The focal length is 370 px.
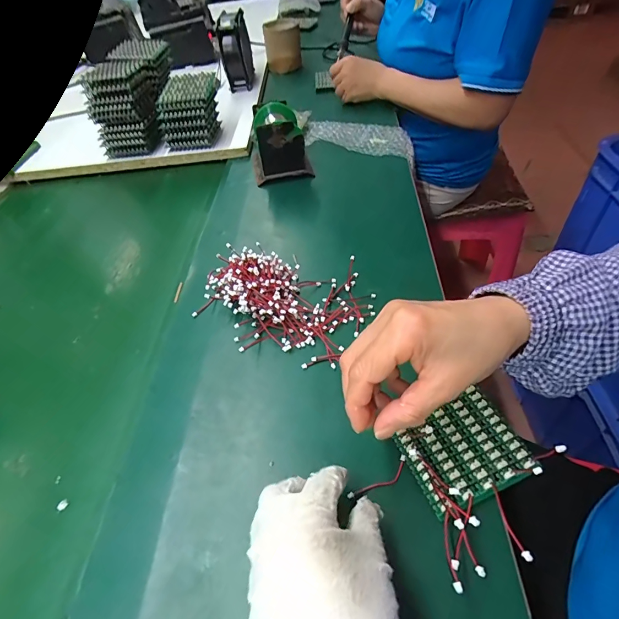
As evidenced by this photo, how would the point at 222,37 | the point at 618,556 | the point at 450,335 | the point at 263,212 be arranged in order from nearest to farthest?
the point at 450,335 → the point at 618,556 → the point at 263,212 → the point at 222,37

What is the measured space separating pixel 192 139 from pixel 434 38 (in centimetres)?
42.8

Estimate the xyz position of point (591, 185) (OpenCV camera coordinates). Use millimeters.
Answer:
(519, -228, 689)

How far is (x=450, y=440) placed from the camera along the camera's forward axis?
296 millimetres

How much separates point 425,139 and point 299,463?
66.4cm

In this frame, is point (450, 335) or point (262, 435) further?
point (262, 435)

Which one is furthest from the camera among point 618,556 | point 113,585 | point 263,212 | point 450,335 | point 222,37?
point 222,37

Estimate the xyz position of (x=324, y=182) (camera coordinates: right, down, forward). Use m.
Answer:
(0.022, -0.189, 0.555)

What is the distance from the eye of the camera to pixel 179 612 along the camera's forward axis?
249mm

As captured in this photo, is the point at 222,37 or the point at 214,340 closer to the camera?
the point at 214,340

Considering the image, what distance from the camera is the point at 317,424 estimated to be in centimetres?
32.2

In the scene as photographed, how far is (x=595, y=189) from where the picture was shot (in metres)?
0.680

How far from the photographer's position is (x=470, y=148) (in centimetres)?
72.1

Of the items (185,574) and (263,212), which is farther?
(263,212)

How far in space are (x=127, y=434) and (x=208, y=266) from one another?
216mm

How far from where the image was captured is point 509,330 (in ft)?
0.751

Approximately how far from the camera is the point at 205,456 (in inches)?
12.44

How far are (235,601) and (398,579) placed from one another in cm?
11.2

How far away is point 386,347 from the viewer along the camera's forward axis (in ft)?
0.738

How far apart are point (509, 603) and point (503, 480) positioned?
0.073 m

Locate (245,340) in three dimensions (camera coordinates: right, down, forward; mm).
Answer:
(-66, 32, 385)

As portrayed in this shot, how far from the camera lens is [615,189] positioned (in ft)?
2.049

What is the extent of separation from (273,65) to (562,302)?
86.9 centimetres
